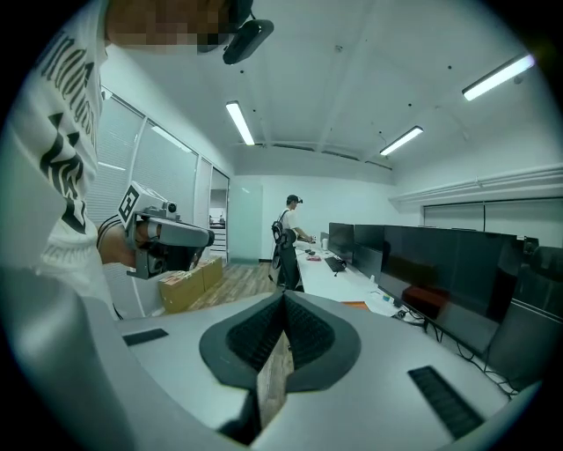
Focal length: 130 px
What's the camera's distance to the spot at (193, 243)? Round it.

Around 0.2 m

What's the camera's distance to the spot at (401, 262)? Round it.

Around 0.5 m

What's the camera's distance to the spot at (371, 173)? Round it.

Around 3.6 m

What's the camera's distance to the spot at (332, 220)? Round it.

Around 3.5 m

What's the camera's distance to the spot at (295, 117)? Round it.

Around 2.5 m

What's the camera's distance to the spot at (256, 214)? Round it.

Around 3.5 m

Calculate the distance from the spot at (295, 117) to the spot at (332, 220). Round it.

Around 2.7 m

Does the spot at (186, 242) fall at a range of less than 0.26 m from the camera?

Yep

